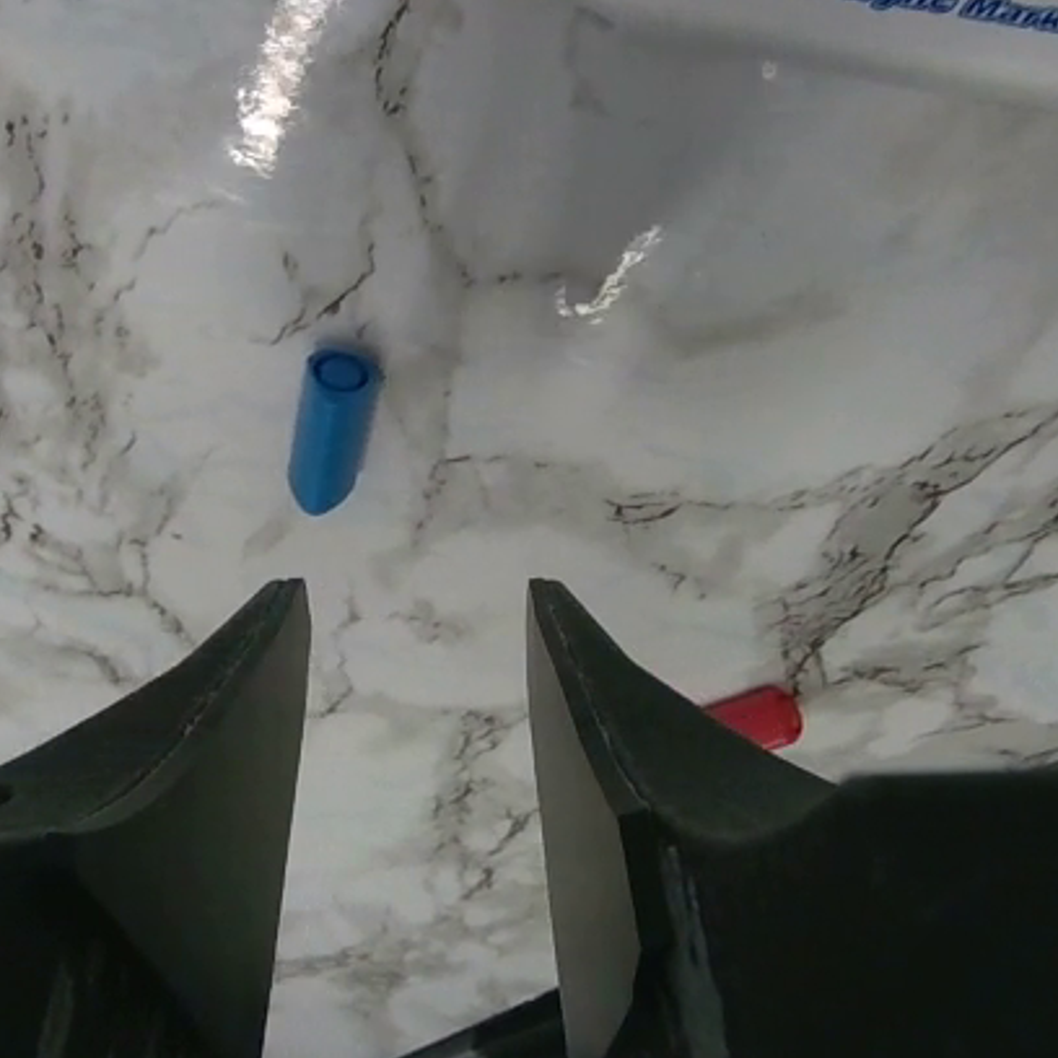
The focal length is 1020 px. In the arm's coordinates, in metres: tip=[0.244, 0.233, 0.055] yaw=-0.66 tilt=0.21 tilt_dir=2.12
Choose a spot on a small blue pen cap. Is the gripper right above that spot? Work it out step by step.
Small blue pen cap: at (343, 379)
Spot straight below the gripper: (470, 416)
Offset right in the picture ~ -0.020 m
Offset up in the picture ~ 0.008 m
Picture right, in the arm's axes = (cos(yaw), sin(yaw)) = (cos(-0.66), sin(-0.66)) = (0.790, -0.613)
Picture up, in the arm's axes = (-sin(yaw), cos(yaw)) = (0.613, 0.790)
Move = offset right * picture right + offset up * picture up = -0.020 * (0.790, -0.613) + 0.008 * (0.613, 0.790) = (-0.011, 0.019) m
New position = tip + move = (0.244, 0.233) + (-0.011, 0.019) = (0.233, 0.252) m
Length of the move = sqrt((-0.011)**2 + 0.019**2) = 0.022 m
Lined up (within 0.02 m)? 0.022 >= 0.02, so no
